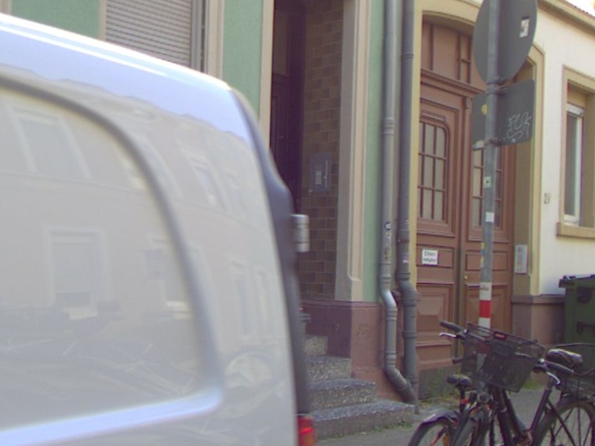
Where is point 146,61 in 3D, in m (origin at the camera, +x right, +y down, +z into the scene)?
(-0.31, -0.31, 1.62)

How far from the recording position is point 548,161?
10956 millimetres

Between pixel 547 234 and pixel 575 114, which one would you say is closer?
pixel 547 234

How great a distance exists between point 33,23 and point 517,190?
10.6 m

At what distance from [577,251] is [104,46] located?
1092cm

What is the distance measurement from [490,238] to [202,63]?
899cm

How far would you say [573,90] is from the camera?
12.0m

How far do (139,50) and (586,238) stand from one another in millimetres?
11244

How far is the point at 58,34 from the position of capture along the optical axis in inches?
56.2

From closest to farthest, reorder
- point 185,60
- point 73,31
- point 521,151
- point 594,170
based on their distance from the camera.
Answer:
1. point 73,31
2. point 185,60
3. point 521,151
4. point 594,170

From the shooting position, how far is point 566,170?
11.4 m

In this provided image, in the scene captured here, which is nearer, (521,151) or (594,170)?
(521,151)

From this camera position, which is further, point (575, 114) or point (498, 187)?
point (575, 114)

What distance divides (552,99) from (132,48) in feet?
33.5

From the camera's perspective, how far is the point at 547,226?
11.0 metres

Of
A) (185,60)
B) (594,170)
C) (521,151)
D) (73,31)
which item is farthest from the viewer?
(594,170)

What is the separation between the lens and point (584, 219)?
12433 mm

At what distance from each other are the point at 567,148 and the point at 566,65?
1.61m

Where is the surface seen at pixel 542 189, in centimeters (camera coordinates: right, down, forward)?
(299, -39, 1123)

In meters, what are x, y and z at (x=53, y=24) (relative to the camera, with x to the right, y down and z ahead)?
(-0.40, -0.31, 1.28)

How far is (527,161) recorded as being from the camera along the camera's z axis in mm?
10814

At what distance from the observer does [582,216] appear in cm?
1239

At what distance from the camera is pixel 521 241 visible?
35.4 feet
